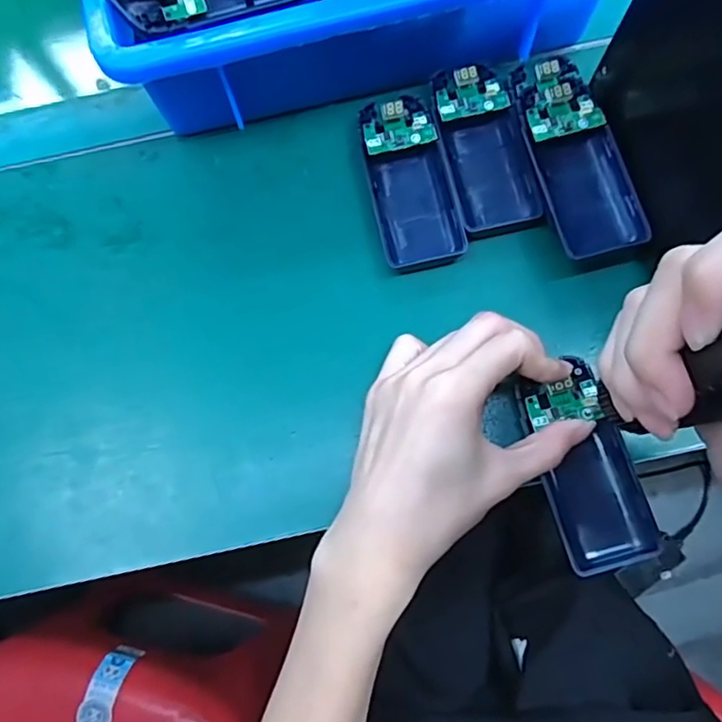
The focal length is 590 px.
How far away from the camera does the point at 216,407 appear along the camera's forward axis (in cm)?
32.5

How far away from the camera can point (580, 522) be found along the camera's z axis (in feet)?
0.981

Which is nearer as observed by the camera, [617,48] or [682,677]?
[617,48]

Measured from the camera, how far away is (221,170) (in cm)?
36.2

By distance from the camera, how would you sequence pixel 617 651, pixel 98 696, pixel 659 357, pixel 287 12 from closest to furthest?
1. pixel 659 357
2. pixel 287 12
3. pixel 617 651
4. pixel 98 696

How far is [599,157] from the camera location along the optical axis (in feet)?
1.073

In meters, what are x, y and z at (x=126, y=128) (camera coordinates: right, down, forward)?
(-0.147, -0.145, 0.370)

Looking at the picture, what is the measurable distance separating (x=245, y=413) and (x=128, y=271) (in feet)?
0.363

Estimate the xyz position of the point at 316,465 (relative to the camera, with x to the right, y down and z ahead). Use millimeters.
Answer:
(-24, 56, 317)

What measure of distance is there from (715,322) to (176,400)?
26.0cm

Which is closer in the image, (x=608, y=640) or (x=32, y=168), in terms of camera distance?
(x=32, y=168)

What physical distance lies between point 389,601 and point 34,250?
0.281m

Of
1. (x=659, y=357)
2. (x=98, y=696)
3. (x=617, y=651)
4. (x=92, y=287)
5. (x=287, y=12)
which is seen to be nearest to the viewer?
(x=659, y=357)

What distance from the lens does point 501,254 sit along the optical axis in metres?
0.342

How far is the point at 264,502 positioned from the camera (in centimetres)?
31.2

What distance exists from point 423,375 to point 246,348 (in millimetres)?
113

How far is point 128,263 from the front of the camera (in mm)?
345

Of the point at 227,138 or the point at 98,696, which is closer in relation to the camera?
the point at 227,138

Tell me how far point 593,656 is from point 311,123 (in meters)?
0.387

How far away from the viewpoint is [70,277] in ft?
1.128

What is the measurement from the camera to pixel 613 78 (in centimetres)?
33.1

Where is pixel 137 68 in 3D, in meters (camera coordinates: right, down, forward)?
(-0.113, -0.147, 0.297)

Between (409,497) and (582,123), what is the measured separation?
0.223 meters
